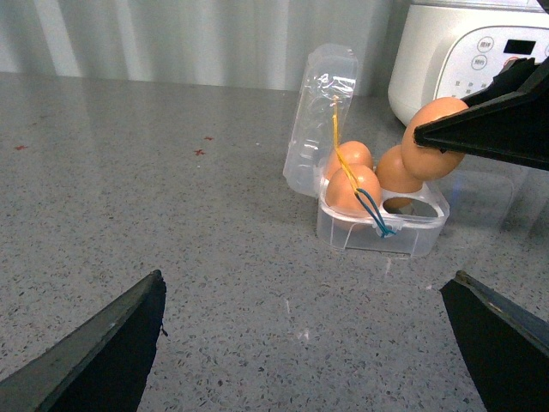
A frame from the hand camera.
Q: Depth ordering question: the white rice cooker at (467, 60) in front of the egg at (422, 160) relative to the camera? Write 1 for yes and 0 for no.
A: 0
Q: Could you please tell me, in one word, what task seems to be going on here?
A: Packing
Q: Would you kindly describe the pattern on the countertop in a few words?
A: Fine grey speckles
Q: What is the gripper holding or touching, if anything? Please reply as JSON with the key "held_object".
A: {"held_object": "egg"}
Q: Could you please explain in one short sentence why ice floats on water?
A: Ice floats because it is less dense than liquid water.
